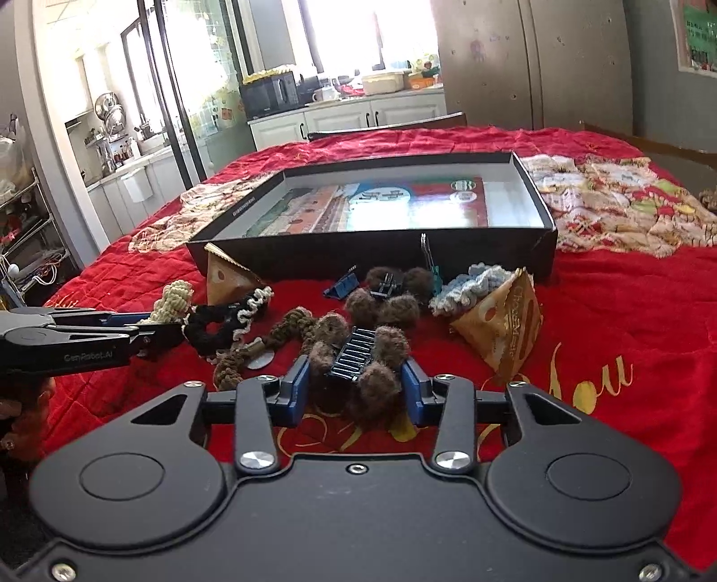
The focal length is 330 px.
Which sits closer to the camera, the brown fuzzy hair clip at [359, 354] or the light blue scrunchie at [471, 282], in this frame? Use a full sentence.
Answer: Of the brown fuzzy hair clip at [359, 354] and the light blue scrunchie at [471, 282], the shallower in depth is the brown fuzzy hair clip.
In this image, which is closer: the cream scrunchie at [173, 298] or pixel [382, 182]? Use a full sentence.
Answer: The cream scrunchie at [173, 298] and pixel [382, 182] differ in depth, and the closer of them is the cream scrunchie at [173, 298].
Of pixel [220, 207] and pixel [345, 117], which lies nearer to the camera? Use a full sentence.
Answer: Weighing pixel [220, 207] against pixel [345, 117] for camera distance, the nearer is pixel [220, 207].
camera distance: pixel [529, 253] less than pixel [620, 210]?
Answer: Yes.
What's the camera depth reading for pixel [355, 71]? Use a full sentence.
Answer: Relative to the camera, pixel [355, 71] sits at a depth of 2010 millimetres.
